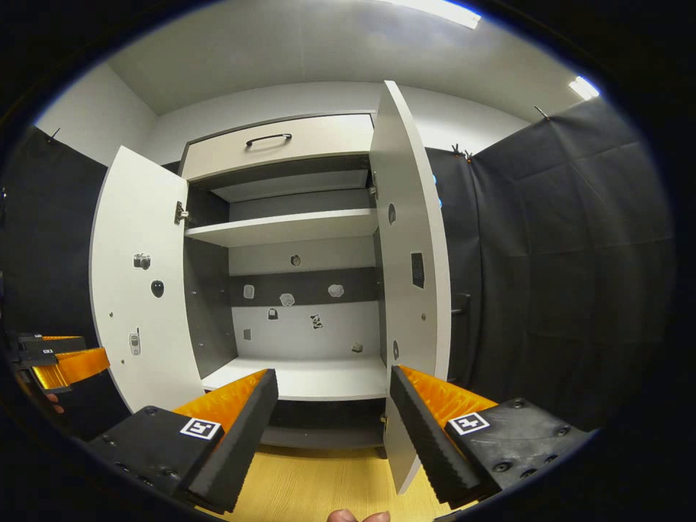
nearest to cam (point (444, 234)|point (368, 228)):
Point (444, 234)
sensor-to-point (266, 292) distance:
78.3 centimetres
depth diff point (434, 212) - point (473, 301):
-87.7 centimetres
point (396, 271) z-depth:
37.5 centimetres
